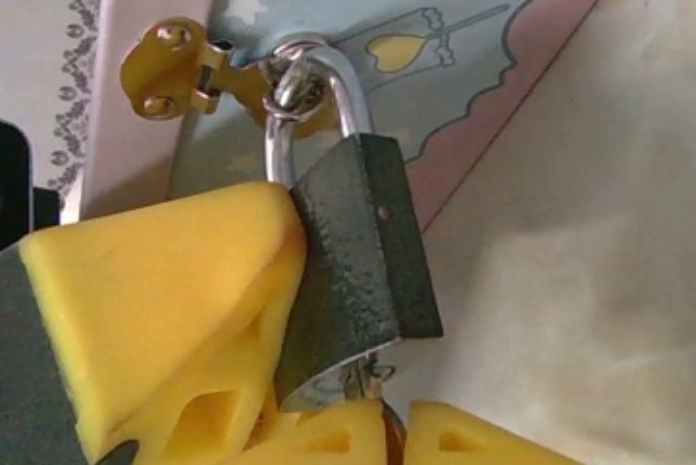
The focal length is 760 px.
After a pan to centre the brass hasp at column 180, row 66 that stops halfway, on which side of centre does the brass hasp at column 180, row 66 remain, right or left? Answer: Left.
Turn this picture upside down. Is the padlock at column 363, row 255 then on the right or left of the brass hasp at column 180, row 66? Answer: Left.
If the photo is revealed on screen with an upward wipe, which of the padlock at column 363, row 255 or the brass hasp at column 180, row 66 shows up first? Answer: The padlock.
